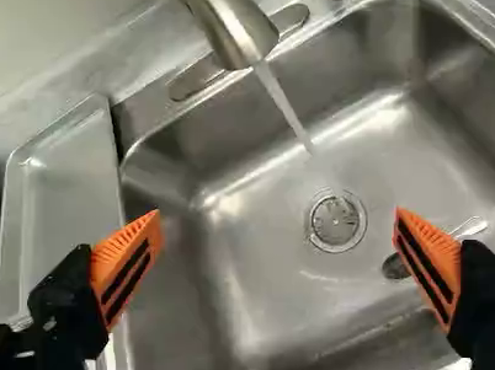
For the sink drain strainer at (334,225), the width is 104 mm.
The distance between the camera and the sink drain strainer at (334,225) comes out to 523 mm.
